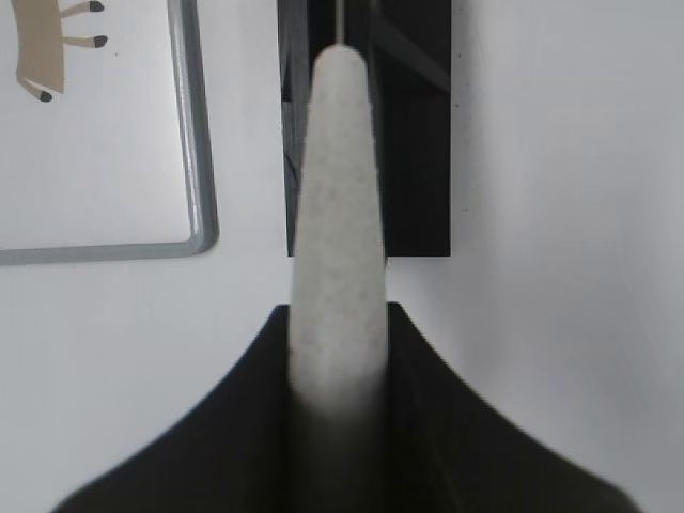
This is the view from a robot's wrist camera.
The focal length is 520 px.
**Question:** Given 6 inches, is the spot at (353, 204) nearer the camera than that? Format: JSON
**Answer:** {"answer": true}

**Question:** camera to the spot at (389, 291) distance pls
Measure in inches. Format: JSON
**Answer:** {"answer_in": 10.1}

**Question:** I'm trying to tell which is farther from the camera, the spot at (361, 463) or the spot at (98, 288). Format: JSON
**Answer:** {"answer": "spot at (98, 288)"}

**Question:** From where this photo was taken, how far away is the spot at (105, 273)? Measure in inches. Format: JSON
**Answer:** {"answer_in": 10.6}

**Question:** Camera distance of the spot at (136, 325)? Measure in inches. Format: JSON
**Answer:** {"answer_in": 10.7}

**Question:** How far from the camera would you say the spot at (525, 100) is? Measure in inches. Format: JSON
**Answer:** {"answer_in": 9.4}

